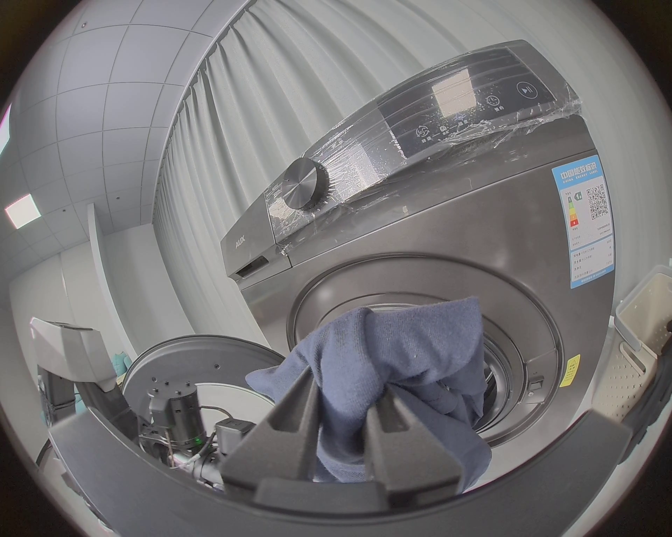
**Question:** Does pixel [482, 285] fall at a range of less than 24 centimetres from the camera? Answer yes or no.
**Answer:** yes

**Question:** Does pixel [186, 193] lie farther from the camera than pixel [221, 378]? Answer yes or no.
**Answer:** yes

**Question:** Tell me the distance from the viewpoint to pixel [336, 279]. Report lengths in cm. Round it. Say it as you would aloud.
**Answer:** twenty-four centimetres

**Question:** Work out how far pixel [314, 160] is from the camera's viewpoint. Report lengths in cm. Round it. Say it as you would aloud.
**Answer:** nineteen centimetres

